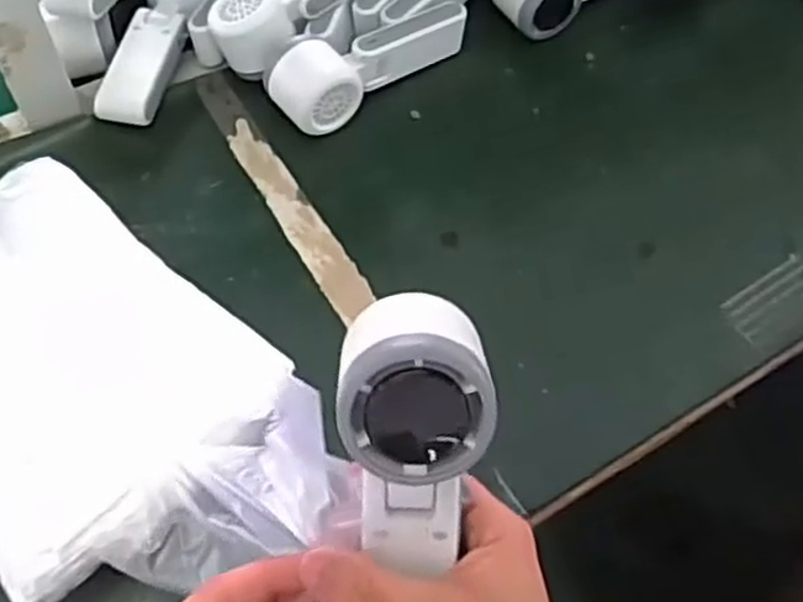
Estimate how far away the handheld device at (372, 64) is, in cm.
63.6
